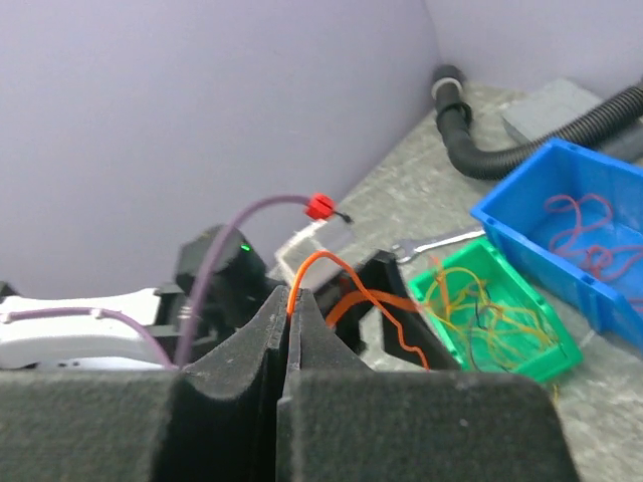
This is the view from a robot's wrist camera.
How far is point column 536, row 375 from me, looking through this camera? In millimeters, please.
496

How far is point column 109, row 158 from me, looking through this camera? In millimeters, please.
669

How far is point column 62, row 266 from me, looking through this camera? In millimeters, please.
697

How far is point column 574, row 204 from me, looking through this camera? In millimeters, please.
611

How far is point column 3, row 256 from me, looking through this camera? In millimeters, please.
644

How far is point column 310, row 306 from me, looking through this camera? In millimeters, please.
116

